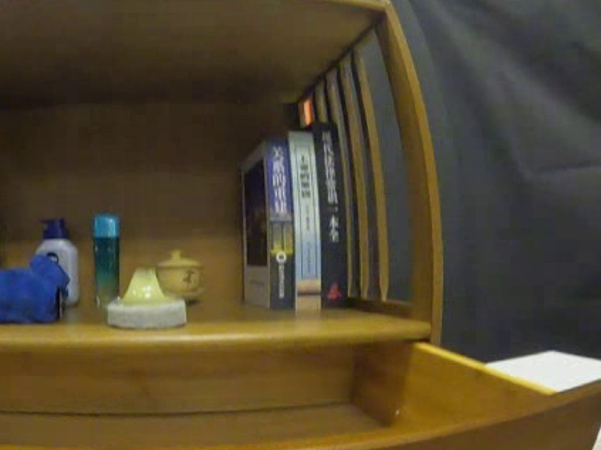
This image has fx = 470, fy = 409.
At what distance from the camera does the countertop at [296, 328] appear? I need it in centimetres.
42.9 cm
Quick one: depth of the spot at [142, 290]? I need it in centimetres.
41.6 cm
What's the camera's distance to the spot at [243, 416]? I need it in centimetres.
45.7 cm
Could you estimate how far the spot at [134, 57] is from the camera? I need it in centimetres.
56.7 cm
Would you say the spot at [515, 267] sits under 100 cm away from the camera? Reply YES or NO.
NO
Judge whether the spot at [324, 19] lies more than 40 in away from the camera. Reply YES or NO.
NO
